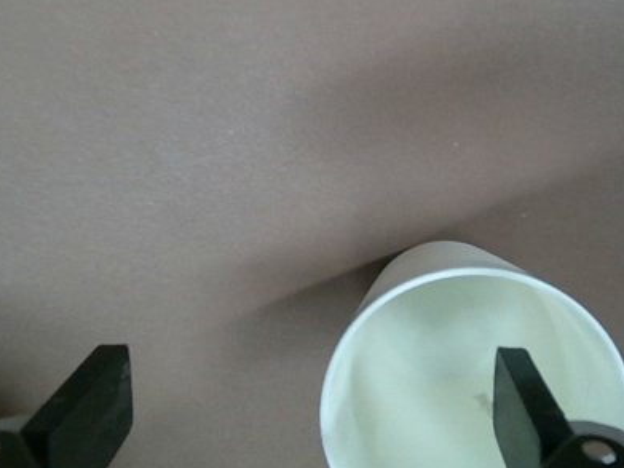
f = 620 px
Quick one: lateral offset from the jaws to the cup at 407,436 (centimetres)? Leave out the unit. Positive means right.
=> 2.8
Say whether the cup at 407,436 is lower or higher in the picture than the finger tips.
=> lower
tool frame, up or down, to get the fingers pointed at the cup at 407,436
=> down
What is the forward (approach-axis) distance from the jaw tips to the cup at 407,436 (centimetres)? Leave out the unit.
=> 2.8
